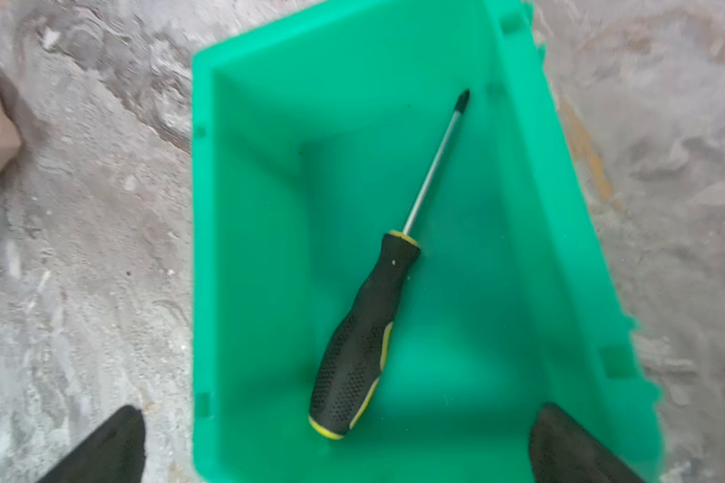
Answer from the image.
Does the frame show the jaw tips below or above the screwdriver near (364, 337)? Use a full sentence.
In the frame, the jaw tips are below the screwdriver near (364, 337).

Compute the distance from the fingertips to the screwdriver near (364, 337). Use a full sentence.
The gap between the jaw tips and the screwdriver near (364, 337) is about 7.6 cm.

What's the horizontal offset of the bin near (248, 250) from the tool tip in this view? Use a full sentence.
The off-center distance of the bin near (248, 250) from the gripper centerline is 4.0 cm to the left.

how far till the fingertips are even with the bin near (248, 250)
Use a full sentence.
The remaining forward travel before the fingers are even with the bin near (248, 250) is 7.4 cm.

